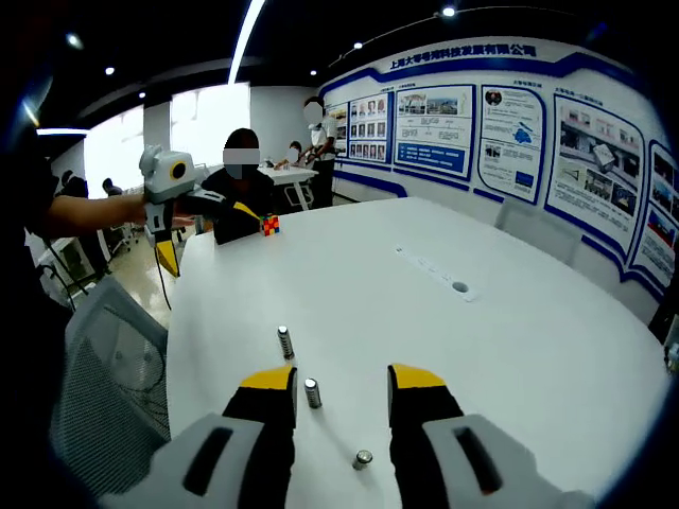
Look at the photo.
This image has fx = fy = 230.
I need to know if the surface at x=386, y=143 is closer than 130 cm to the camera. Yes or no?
no

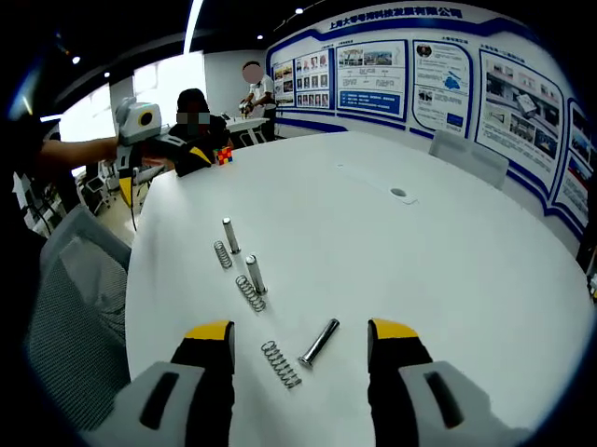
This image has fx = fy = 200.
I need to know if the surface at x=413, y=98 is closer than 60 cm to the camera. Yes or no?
no

